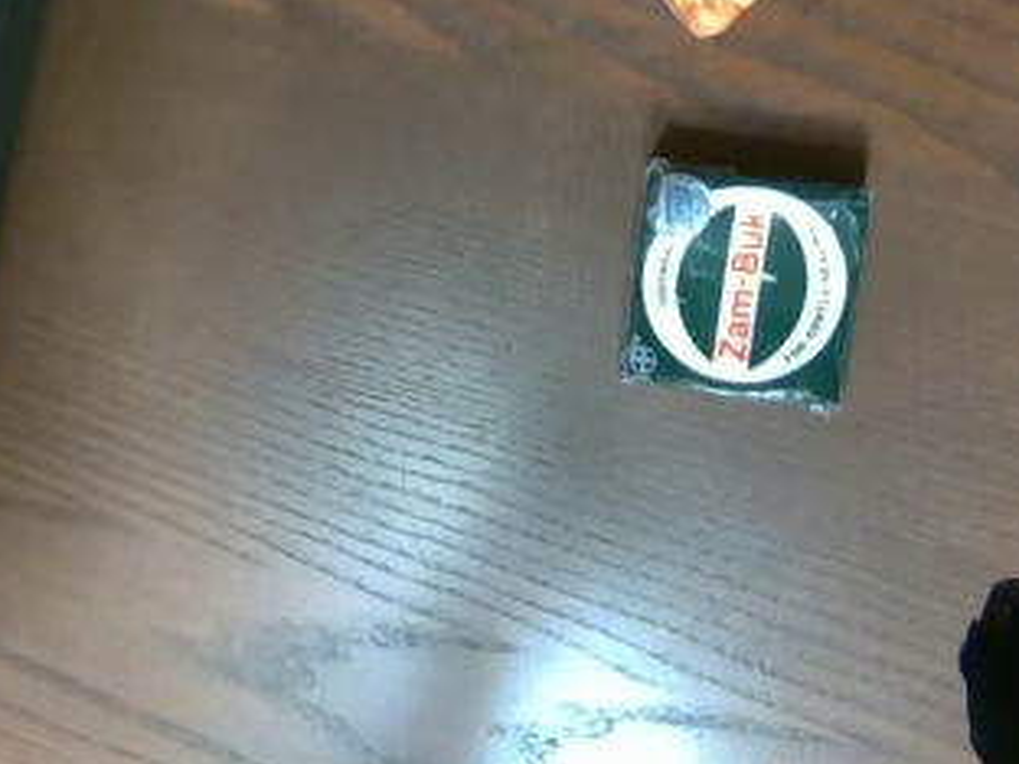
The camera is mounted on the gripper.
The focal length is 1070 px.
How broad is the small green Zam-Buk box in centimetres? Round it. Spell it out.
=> six centimetres
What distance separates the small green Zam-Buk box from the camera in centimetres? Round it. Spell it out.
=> twenty-nine centimetres
